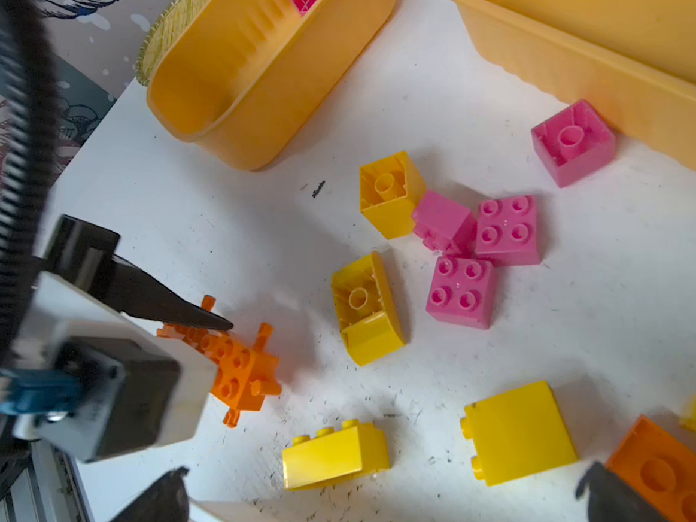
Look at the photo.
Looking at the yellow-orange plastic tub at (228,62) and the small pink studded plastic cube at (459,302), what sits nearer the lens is the small pink studded plastic cube.
